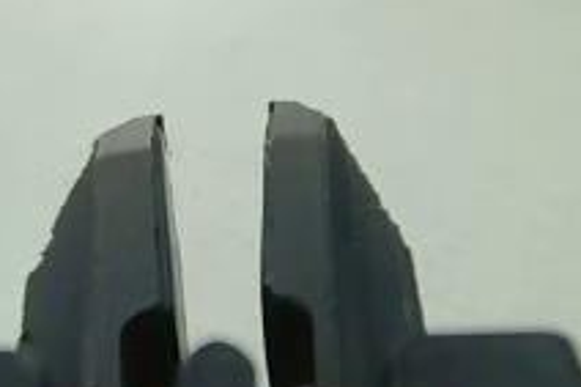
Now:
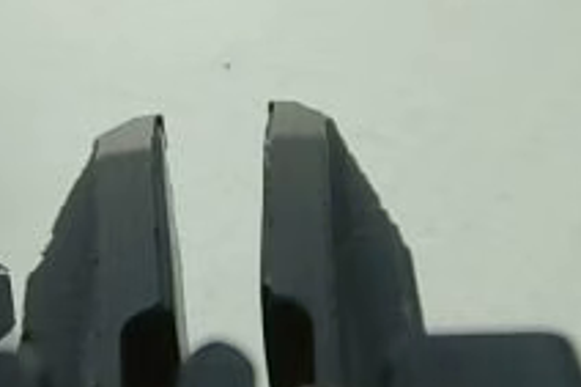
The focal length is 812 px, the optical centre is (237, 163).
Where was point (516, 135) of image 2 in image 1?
[440, 229]
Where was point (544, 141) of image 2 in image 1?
[465, 235]
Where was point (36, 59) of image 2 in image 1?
out of view
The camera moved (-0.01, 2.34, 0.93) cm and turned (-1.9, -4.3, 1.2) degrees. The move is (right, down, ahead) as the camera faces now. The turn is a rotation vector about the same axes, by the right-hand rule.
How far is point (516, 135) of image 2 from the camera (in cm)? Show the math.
Same point in image 1: (440, 229)
Lens distortion: small
Without the rotation = (440, 229) rotated by (1.9, 4.3, -1.2) degrees = (507, 198)
Parallax in y = 198 − 135 = 63 px
Pixels from centre = 198 − 163 = 35 px
Depth = (focal length × move down − pixels from centre × move ahead) ÷ parallax = (812 × 2.34 − 35 × 0.93) ÷ 63 = (1900.08 − 32.55) ÷ 63 = 1867.53 ÷ 63 = 29.6 cm
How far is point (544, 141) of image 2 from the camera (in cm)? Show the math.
Same point in image 1: (465, 235)
Lens distortion: small
Without the rotation = (465, 235) rotated by (1.9, 4.3, -1.2) degrees = (533, 204)
Parallax in y = 204 − 141 = 63 px
Pixels from centre = 204 − 163 = 41 px
Depth = (focal length × move down − pixels from centre × move ahead) ÷ parallax = (812 × 2.34 − 41 × 0.93) ÷ 63 = (1900.08 − 38.13) ÷ 63 = 1861.95 ÷ 63 = 29.6 cm
